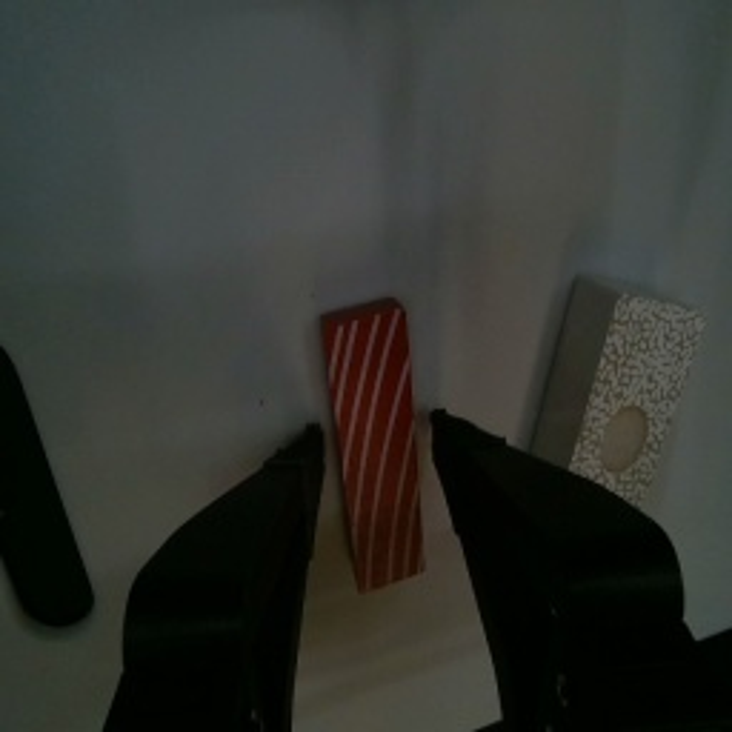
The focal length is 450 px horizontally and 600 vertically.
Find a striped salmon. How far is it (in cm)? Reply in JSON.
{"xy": [370, 441], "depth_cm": 13.6}
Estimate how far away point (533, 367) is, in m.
0.154
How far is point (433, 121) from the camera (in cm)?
12.6
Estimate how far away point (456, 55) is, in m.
0.122
